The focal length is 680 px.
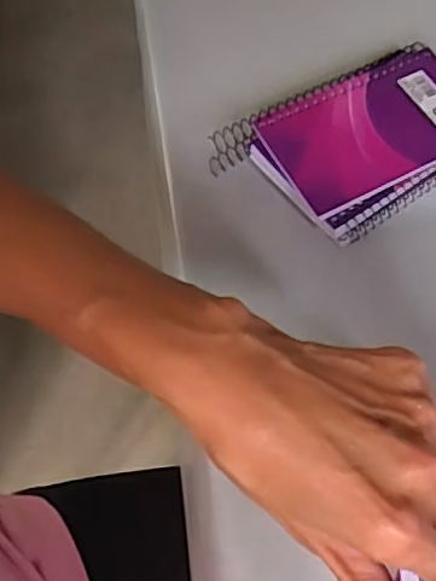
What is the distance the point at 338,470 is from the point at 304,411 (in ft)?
0.07

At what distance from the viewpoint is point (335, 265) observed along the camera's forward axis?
0.40 metres

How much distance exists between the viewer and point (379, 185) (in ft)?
1.28

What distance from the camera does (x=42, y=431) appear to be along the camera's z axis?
1.28 metres

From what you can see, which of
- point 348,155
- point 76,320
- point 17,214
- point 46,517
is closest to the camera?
point 76,320

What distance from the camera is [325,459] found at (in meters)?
0.22

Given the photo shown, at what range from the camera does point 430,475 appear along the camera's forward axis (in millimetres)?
222

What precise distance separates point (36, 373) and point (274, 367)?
3.629 ft

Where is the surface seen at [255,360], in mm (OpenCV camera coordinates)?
(13, 25, 242)

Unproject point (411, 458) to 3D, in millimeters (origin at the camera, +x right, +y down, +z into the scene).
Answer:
(64, 56, 222)

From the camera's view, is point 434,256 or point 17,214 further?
point 434,256

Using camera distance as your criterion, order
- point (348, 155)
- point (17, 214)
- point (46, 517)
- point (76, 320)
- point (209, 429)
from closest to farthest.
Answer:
point (209, 429) → point (76, 320) → point (17, 214) → point (348, 155) → point (46, 517)

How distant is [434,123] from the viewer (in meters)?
0.41

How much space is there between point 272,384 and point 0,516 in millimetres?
302

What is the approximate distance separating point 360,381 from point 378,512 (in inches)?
1.86

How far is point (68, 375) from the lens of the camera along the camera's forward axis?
1.28 meters

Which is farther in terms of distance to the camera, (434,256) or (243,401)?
(434,256)

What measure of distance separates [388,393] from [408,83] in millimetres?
258

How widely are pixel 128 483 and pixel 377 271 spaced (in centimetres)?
26.2

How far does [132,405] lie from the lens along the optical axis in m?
1.27

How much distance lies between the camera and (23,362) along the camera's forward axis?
1277mm

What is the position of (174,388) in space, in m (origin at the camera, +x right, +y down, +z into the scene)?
(-0.015, 0.035, 0.241)

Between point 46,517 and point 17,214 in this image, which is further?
point 46,517
